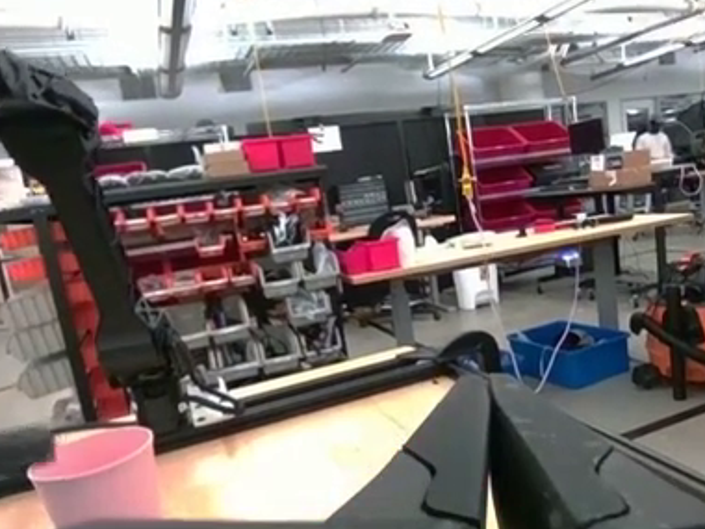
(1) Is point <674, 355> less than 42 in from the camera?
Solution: no
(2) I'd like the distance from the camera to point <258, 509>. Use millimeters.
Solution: 543
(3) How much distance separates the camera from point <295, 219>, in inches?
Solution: 95.6
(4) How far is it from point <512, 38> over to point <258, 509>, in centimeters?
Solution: 549.5
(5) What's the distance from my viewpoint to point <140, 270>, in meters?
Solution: 2.436
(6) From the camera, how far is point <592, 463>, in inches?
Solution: 2.6
